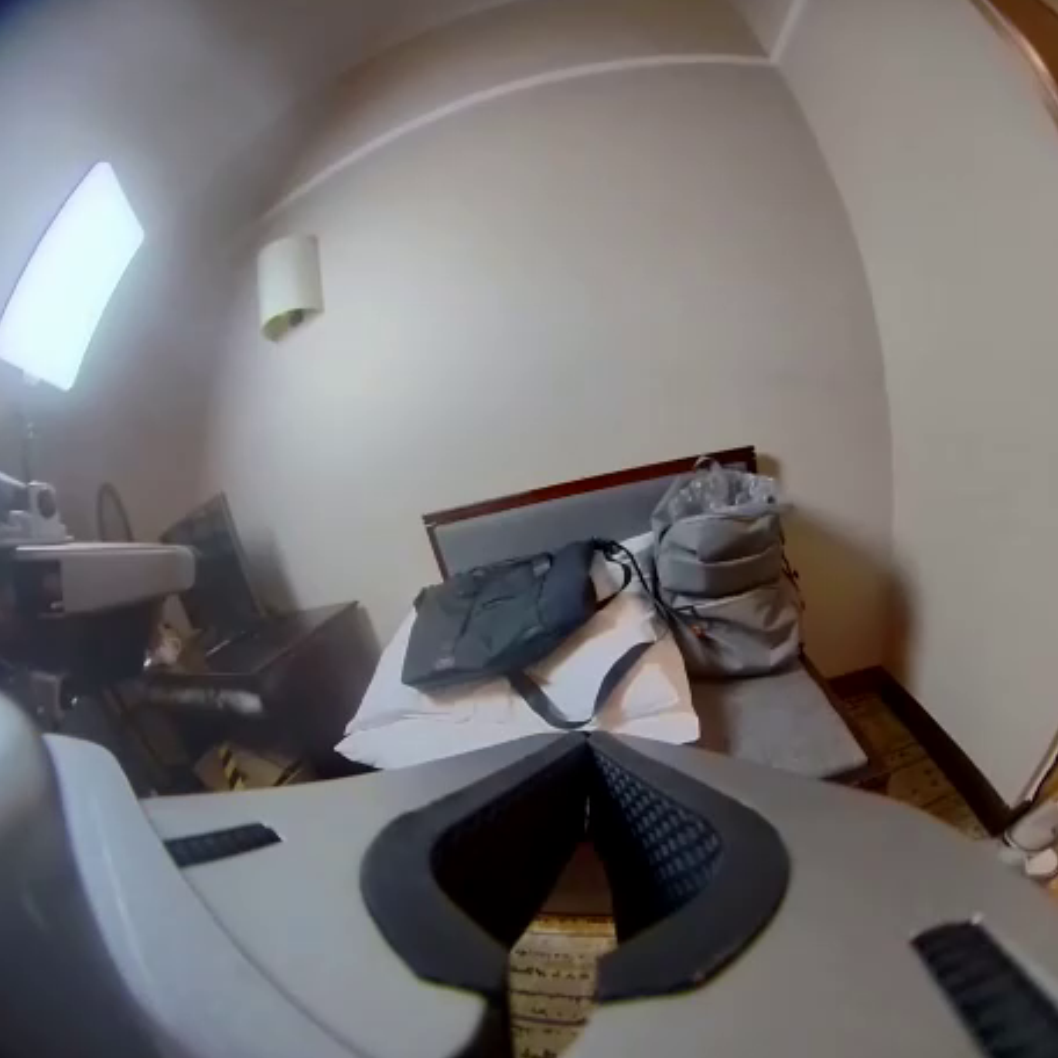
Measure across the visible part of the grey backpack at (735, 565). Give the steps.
True size ≈ 25.4 cm
Endpoints: (654, 582), (783, 556)
Apparent size = √((783 − 654)² + (582 − 556)²) = 132 px
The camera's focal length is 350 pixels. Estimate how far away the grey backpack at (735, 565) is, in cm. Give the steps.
Depth = focal length × true size / apparent size = 350 × 25.4 / 132 = 67.3 cm
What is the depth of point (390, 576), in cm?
103.7
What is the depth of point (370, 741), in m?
0.66
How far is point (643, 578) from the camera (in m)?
0.73
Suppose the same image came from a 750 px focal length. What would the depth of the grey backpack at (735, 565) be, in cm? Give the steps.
Depth = focal length × true size / apparent size = 750 × 25.4 / 132 = 144.3 cm
